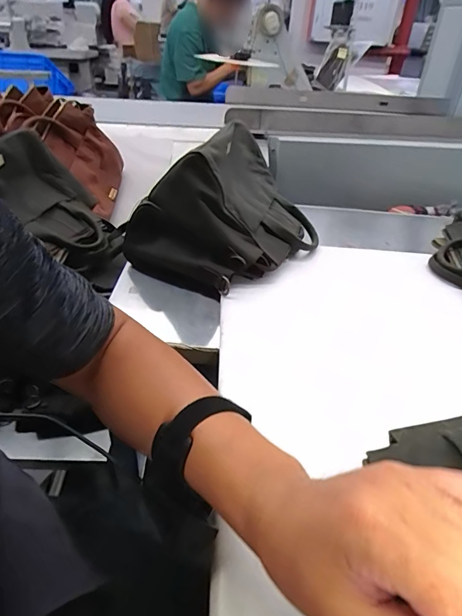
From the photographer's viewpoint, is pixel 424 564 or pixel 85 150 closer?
pixel 424 564

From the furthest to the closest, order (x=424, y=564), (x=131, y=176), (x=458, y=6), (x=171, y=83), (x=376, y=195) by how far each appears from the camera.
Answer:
(x=171, y=83) → (x=458, y=6) → (x=376, y=195) → (x=131, y=176) → (x=424, y=564)

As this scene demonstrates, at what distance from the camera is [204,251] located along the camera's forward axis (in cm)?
58.5

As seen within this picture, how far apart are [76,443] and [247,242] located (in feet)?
1.521

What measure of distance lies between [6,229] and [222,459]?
0.215 metres

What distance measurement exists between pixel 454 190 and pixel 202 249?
92.8cm

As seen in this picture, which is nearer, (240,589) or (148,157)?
(240,589)

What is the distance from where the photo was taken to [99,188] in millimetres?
946

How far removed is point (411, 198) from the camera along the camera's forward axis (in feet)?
3.951

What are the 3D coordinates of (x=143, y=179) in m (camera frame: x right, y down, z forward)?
(-0.232, -0.338, 1.066)

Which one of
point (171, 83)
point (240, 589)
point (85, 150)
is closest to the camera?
point (240, 589)

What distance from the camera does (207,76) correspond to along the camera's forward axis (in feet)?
7.202

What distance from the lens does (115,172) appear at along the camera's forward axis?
0.983 m

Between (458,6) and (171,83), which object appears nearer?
(458,6)

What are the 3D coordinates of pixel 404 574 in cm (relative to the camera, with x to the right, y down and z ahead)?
(6.6, 10.2, 15.4)

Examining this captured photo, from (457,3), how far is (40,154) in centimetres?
160.3

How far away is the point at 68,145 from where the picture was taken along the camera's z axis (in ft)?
2.966

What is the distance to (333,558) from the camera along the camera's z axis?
172mm

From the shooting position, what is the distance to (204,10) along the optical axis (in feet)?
7.090

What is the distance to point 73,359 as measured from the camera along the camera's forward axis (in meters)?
0.330

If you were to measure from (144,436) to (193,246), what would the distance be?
318 millimetres

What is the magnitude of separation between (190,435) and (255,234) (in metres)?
0.374

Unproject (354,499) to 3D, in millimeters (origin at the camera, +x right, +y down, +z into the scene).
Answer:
(54, 84, 177)
